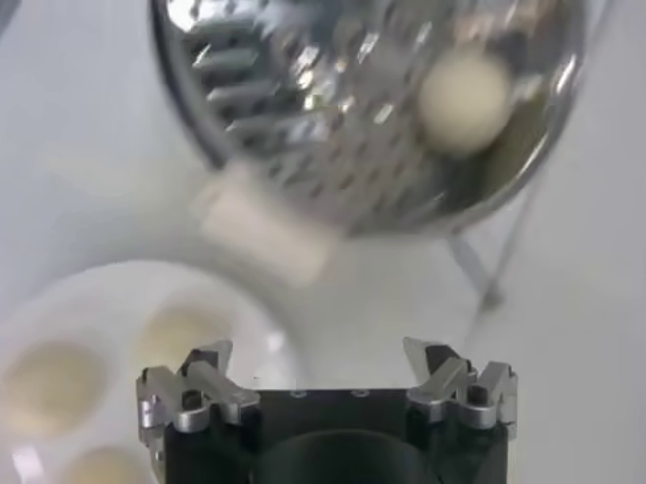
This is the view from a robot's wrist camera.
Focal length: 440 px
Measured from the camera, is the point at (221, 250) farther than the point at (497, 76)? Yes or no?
yes

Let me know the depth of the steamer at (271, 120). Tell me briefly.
Around 12.0 in.

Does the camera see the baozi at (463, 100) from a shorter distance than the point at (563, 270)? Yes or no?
yes

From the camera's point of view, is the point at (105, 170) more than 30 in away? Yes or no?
no

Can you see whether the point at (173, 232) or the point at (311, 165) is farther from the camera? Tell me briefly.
The point at (173, 232) is further.

